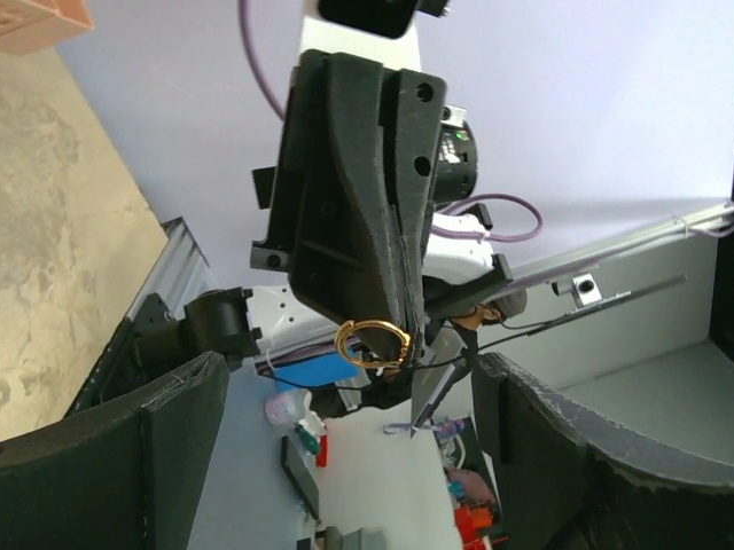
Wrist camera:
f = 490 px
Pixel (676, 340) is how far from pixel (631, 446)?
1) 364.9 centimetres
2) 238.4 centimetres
1)
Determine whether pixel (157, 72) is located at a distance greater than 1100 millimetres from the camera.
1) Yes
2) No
2)
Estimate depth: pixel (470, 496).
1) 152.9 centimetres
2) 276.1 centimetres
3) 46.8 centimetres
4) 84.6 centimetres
2)
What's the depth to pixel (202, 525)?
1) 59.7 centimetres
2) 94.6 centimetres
1)
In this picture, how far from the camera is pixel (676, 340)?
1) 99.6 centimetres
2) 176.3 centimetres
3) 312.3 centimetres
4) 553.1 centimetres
3)
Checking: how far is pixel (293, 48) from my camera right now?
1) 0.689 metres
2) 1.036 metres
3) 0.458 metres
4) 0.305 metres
1)
